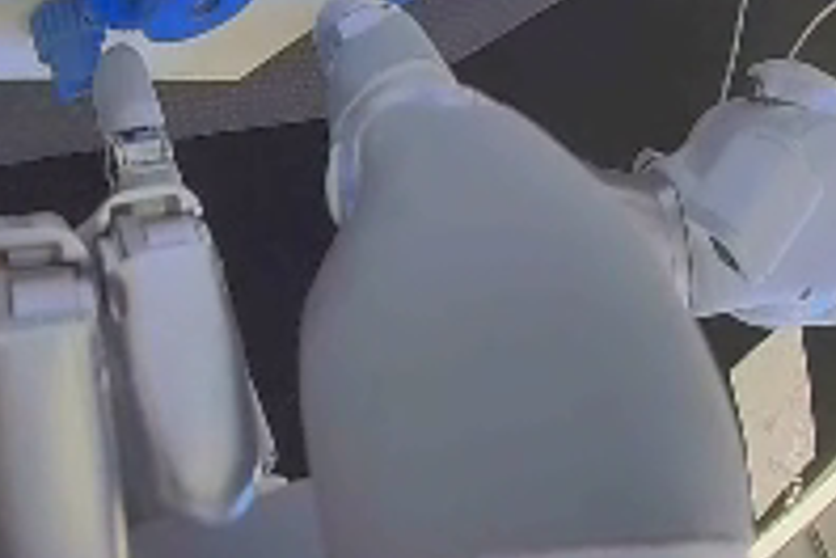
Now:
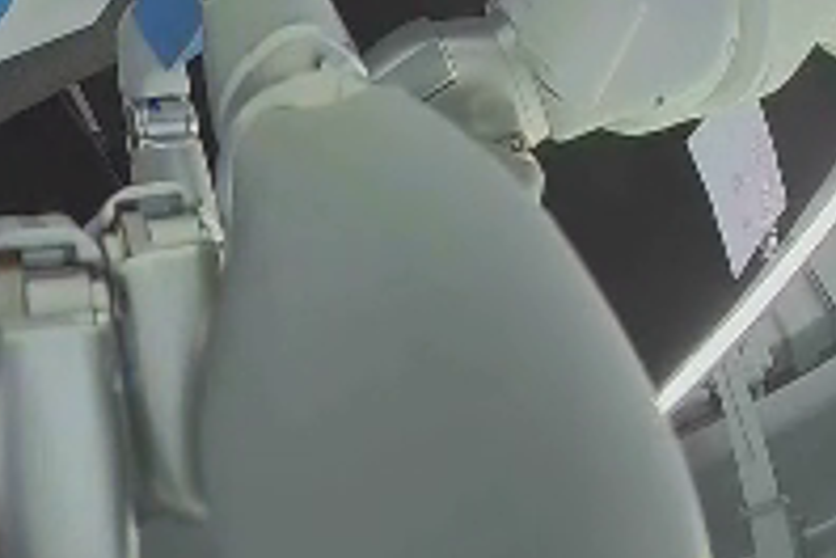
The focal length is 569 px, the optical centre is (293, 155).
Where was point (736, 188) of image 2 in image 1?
[769, 426]
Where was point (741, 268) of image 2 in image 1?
[763, 509]
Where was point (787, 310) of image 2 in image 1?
out of view
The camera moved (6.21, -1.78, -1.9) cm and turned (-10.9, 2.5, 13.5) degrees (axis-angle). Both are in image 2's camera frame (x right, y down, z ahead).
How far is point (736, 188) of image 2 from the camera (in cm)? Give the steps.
Match in image 1: (769, 426)
Lens distortion: too large to triangulate
Estimated depth ≈ 97.9 cm
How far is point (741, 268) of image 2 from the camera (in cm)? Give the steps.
Match in image 1: (763, 509)
Lens distortion: too large to triangulate
Estimated depth ≈ 99.7 cm
